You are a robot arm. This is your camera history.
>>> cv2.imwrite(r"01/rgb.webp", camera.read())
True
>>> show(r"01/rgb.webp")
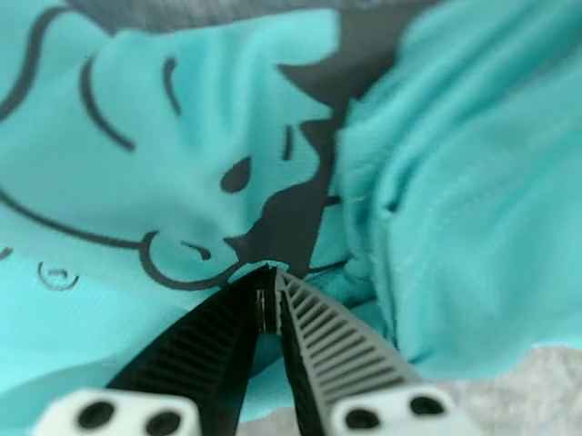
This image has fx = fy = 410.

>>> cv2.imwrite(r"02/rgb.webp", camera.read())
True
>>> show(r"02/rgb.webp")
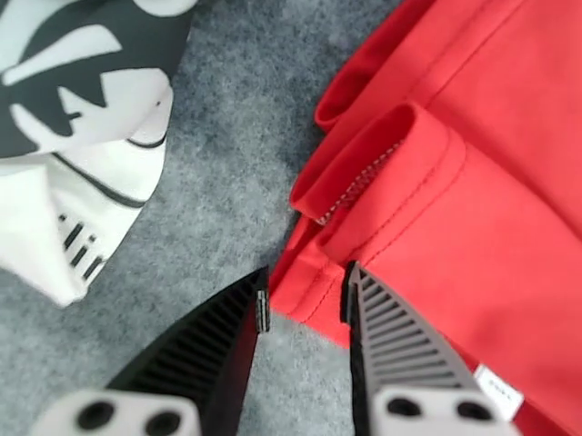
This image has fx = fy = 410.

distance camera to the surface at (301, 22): 12.2 centimeters
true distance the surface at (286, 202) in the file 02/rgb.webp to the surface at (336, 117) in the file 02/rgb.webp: 3.4 centimeters
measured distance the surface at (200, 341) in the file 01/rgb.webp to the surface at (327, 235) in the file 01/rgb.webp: 5.4 centimeters
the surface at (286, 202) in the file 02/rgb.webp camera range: 14.9 centimeters
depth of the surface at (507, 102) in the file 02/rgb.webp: 14.0 centimeters
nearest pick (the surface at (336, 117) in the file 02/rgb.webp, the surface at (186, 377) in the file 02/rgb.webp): The surface at (186, 377) in the file 02/rgb.webp
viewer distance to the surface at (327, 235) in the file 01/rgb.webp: 13.2 centimeters
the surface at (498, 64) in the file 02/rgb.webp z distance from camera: 13.5 centimeters
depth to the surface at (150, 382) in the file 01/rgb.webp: 8.3 centimeters
